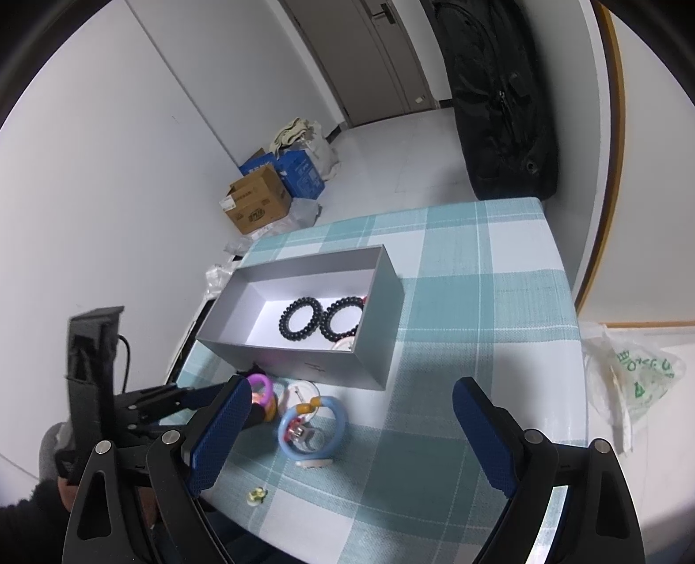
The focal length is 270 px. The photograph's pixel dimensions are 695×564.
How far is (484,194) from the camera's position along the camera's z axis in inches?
17.74

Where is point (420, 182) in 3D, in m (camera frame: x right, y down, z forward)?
(0.342, -0.480, 1.205)

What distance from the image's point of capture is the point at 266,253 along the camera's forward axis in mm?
418

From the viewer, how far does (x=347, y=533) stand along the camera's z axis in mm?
126

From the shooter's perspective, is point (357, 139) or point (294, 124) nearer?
point (294, 124)

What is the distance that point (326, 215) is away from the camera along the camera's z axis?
1319mm

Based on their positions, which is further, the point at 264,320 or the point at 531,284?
the point at 264,320

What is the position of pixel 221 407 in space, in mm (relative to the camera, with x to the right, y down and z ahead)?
(-44, 43, 80)

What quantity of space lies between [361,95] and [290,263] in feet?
8.10

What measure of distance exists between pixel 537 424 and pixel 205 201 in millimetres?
1377

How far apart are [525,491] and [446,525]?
0.12m

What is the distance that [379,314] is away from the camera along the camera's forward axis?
19.6cm

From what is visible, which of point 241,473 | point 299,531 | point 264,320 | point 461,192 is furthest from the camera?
point 461,192

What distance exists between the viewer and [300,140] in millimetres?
1358

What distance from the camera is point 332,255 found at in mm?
240

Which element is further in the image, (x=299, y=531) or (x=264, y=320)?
(x=264, y=320)

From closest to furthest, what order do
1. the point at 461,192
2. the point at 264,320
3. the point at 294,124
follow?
the point at 264,320
the point at 461,192
the point at 294,124

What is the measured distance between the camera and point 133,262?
828 mm

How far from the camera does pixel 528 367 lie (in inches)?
6.16

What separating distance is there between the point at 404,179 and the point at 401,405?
1271 millimetres

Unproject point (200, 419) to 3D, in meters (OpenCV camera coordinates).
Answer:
(-0.050, 0.045, 0.074)

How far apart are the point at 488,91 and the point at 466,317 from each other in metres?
0.33

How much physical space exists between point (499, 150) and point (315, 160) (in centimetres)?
131.2
